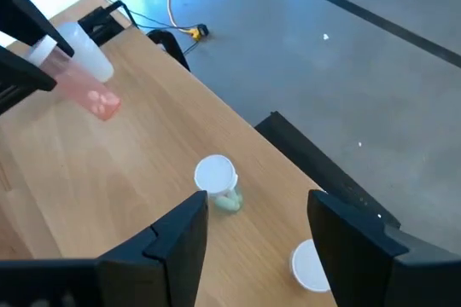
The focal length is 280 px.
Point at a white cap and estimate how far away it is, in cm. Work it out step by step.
Position in the image: (216, 177)
Edges: (195, 182), (234, 168)
Apparent span = sqrt((234 - 195)**2 + (182 - 168)**2) = 41 px
True span ~ 2.7 cm
Distance from the camera = focal length * true span / apparent span = 280 * 2.7 / 41 = 18.4 cm
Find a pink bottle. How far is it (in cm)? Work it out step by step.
Position in the image: (79, 86)
Edges: (61, 93), (83, 69)
Apparent span = sqrt((83 - 61)**2 + (93 - 69)**2) = 33 px
True span ~ 2.4 cm
Distance from the camera = focal length * true span / apparent span = 280 * 2.4 / 33 = 20.4 cm
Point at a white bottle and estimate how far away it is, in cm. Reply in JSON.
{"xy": [89, 56], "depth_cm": 28.2}
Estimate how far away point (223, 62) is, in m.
1.606
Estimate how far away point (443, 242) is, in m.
1.041
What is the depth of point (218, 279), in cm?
20.6
